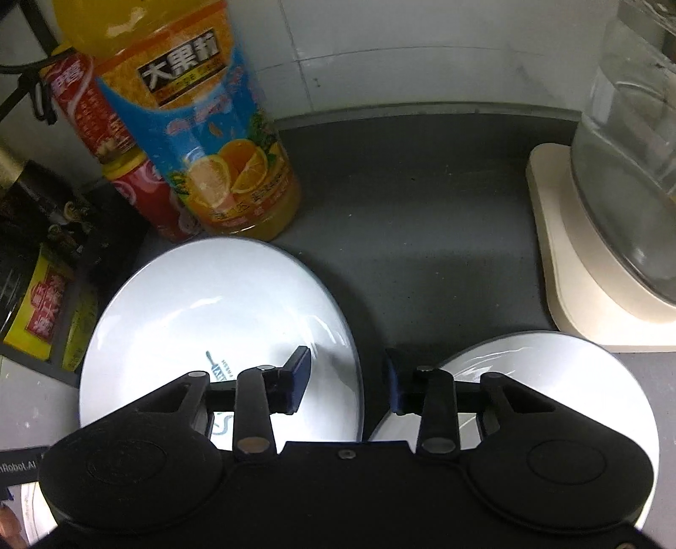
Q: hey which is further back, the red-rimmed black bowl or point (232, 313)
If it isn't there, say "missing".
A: missing
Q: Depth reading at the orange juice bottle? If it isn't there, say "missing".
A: The depth of the orange juice bottle is 5.4 inches.
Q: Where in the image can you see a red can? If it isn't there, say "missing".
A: (143, 190)
